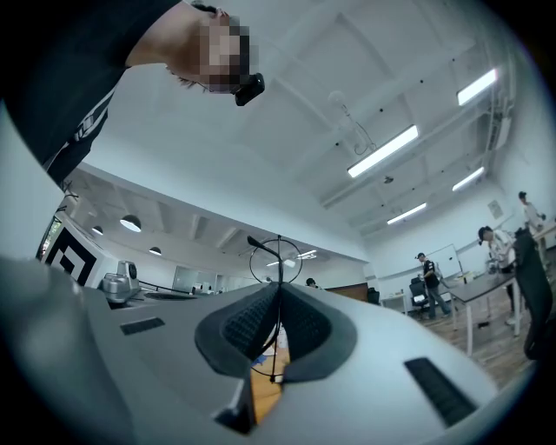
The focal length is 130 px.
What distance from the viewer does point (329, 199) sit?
3.197 metres

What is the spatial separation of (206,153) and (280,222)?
1.608 m

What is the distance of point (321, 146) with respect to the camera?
2.207 meters

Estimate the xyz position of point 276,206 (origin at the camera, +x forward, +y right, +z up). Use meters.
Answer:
(2.231, -0.048, 0.235)

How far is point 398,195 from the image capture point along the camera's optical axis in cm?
297.9

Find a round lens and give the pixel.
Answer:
(274, 260)

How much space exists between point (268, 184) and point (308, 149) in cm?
107.3

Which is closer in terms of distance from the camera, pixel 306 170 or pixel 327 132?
pixel 327 132

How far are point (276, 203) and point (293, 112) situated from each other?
158.9 centimetres

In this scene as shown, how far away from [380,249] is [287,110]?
5085 mm

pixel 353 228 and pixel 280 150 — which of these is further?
pixel 353 228

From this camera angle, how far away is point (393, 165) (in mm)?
2154

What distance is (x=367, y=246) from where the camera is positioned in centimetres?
445.5

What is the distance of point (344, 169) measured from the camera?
2623 mm

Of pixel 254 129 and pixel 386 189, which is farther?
pixel 386 189

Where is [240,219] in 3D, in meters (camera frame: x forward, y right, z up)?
(1.675, -0.513, 0.009)

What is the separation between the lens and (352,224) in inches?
166.02

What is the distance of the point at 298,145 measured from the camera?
7.546ft
